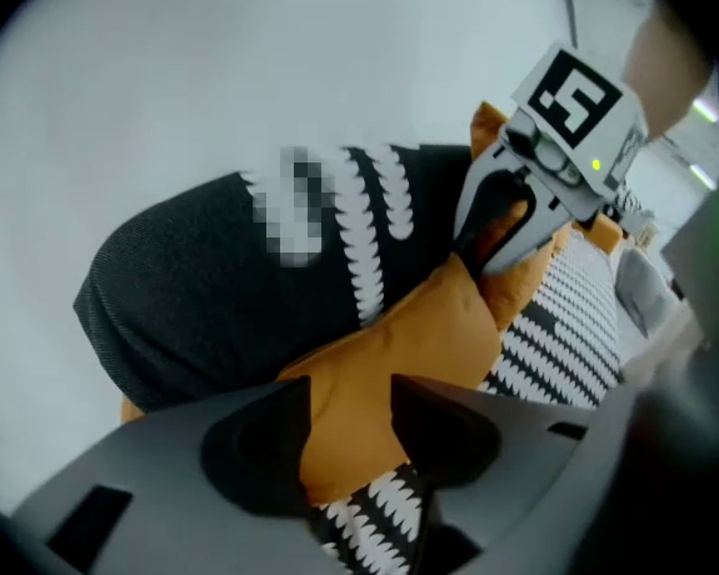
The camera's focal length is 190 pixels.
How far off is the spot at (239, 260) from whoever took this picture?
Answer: 14.5 centimeters
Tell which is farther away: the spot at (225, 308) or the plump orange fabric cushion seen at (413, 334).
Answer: the plump orange fabric cushion seen at (413, 334)
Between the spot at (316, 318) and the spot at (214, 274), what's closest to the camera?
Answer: the spot at (214, 274)
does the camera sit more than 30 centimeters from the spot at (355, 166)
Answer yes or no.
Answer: no
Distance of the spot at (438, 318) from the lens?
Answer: 22.3 centimeters
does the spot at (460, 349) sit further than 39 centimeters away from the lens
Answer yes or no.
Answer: no
